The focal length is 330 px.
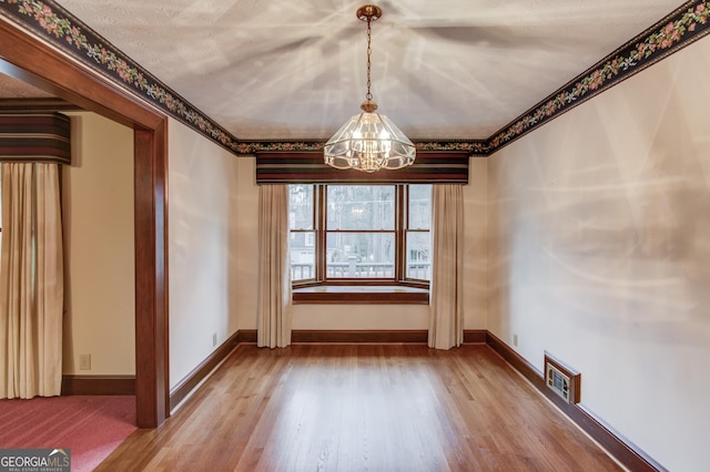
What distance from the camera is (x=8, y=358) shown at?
2.65m

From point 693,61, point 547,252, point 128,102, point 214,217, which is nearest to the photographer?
point 693,61

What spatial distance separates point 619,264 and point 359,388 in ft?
7.24

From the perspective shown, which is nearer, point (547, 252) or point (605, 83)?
point (605, 83)

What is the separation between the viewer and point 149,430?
2346 millimetres

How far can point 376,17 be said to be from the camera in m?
1.66

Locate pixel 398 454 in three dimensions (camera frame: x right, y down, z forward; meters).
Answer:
(0.28, 1.41, 2.09)

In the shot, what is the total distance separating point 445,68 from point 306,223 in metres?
2.66

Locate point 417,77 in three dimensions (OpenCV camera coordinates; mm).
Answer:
(446, -1133, 2322)

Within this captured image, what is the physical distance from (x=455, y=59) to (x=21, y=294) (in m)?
3.76

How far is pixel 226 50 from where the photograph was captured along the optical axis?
6.49 ft

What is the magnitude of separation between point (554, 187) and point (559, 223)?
0.30 metres

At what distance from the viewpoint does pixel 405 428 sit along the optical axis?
2371 mm

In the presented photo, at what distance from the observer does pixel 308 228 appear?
434cm

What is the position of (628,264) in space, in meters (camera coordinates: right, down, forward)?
(1.64, 0.17, 1.96)

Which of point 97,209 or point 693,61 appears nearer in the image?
point 693,61

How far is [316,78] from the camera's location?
2.35 metres

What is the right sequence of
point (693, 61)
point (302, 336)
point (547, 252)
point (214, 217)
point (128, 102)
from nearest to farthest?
point (693, 61), point (128, 102), point (547, 252), point (214, 217), point (302, 336)

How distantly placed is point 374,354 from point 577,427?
1.97 metres

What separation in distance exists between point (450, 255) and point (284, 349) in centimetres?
230

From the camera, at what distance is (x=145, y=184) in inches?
92.0

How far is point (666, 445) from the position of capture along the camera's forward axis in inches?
68.2

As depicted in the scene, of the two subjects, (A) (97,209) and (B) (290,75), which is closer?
(B) (290,75)
